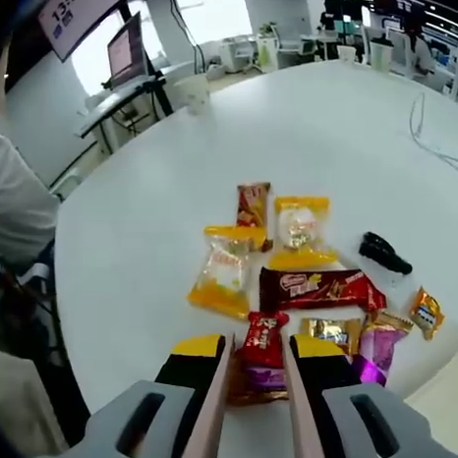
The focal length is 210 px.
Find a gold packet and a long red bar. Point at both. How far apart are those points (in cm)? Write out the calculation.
Gold packet: pixel (426, 312), depth ≈ 11.4 cm
Long red bar: pixel (324, 287), depth ≈ 14.1 cm
Difference across the image ≈ 8.4 cm
Depth difference = 14.1 - 11.4 = 2.7 cm
Total distance = √(difference across the image² + depth difference²) = √(8.4² + 2.7²) = 8.8 cm
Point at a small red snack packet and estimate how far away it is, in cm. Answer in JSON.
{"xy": [262, 338], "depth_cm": 12.3}
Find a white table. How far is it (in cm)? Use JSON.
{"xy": [137, 232], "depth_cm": 21.8}
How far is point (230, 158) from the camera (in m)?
0.26
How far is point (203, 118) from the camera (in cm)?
35.8
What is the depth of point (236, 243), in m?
0.17
